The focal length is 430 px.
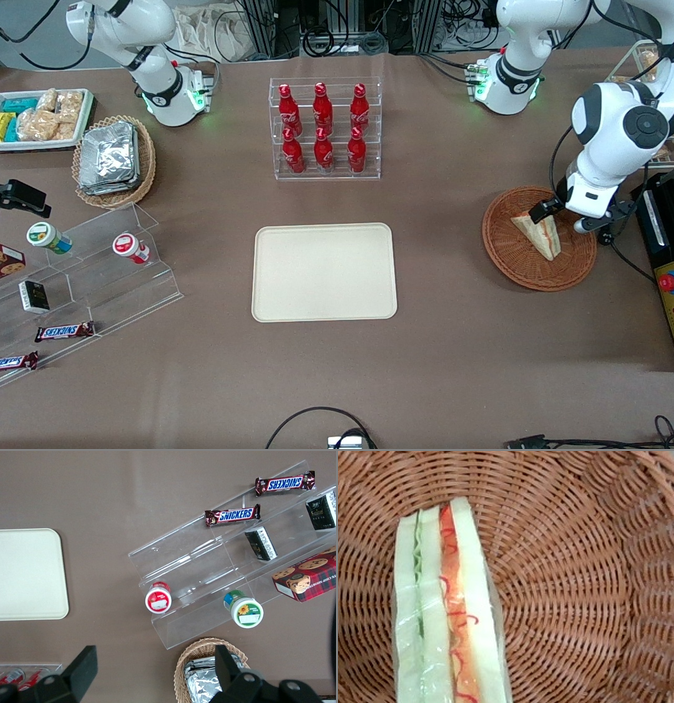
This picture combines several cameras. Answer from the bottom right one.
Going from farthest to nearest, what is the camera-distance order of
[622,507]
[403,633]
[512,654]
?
1. [512,654]
2. [622,507]
3. [403,633]

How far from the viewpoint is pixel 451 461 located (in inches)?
10.98

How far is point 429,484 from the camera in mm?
278

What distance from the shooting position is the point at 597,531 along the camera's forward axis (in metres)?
0.28

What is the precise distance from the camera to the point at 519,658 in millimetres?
297

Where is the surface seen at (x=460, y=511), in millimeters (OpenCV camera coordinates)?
(-27, -39, 255)

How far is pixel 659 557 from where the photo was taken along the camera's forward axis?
26.1cm

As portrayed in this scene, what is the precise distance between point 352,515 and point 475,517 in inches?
3.25

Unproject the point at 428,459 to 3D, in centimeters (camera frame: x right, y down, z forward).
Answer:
(-5.0, -7.6, 27.8)

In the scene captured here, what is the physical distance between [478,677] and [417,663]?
0.100 feet

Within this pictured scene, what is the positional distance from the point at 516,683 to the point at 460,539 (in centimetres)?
11.5

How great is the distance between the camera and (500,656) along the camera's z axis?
0.22 m

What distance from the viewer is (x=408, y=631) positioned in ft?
0.71

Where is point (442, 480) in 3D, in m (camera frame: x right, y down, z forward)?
(-0.041, -0.063, 0.278)

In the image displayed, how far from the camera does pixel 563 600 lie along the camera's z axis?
0.943 feet

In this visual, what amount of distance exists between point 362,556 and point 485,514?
0.283 feet

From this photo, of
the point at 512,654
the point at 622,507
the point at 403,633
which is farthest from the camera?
the point at 512,654

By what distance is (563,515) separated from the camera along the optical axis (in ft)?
0.92

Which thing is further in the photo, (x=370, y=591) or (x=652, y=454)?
(x=370, y=591)

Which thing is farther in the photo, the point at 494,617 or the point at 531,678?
the point at 531,678

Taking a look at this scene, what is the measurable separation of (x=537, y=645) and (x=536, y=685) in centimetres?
3.0

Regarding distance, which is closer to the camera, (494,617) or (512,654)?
(494,617)

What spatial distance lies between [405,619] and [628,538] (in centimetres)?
15.1
